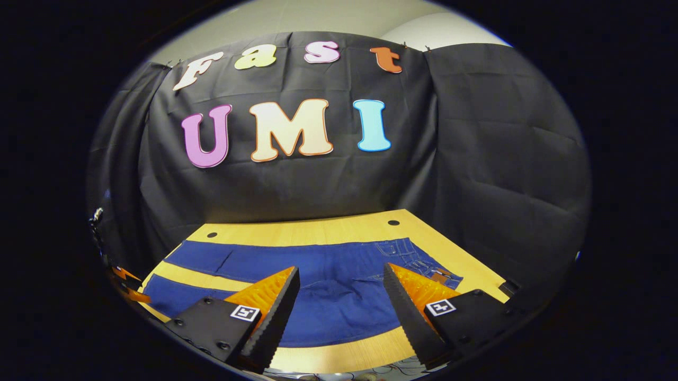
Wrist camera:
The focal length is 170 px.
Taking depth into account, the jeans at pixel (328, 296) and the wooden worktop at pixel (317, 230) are 38 cm apart.
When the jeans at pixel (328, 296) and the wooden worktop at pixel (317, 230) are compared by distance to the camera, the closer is the jeans.
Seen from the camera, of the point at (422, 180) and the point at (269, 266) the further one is the point at (422, 180).
